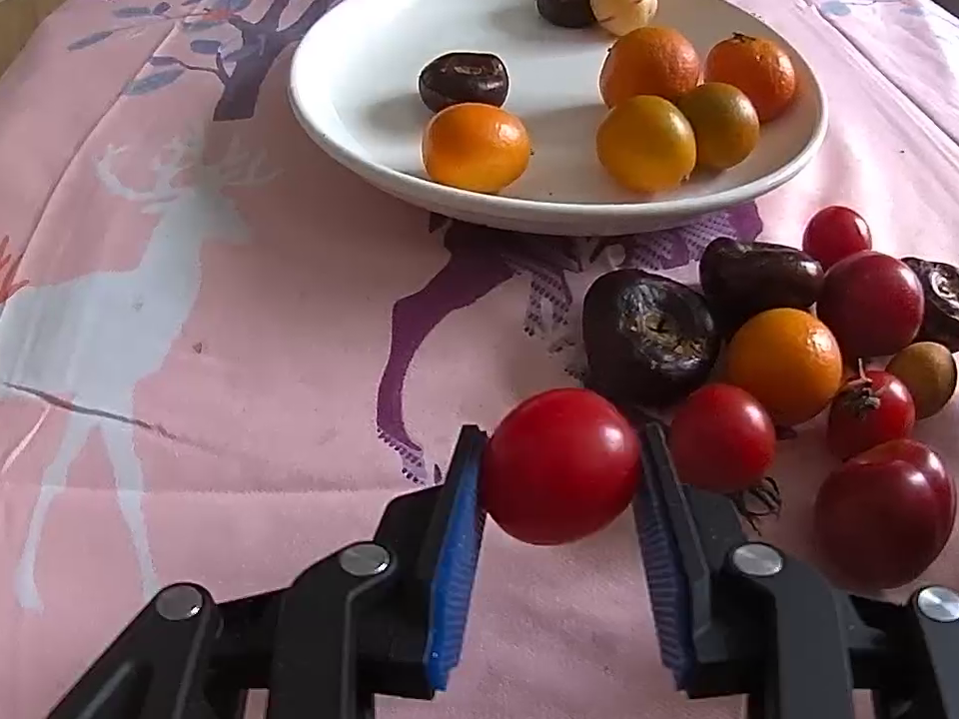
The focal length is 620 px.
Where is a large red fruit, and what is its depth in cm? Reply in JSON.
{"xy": [557, 472], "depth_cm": 10.3}
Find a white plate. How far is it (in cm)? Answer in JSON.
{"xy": [358, 62], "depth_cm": 28.6}
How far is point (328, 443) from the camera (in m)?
0.168
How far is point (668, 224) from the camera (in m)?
0.212
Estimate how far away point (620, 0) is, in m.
0.320
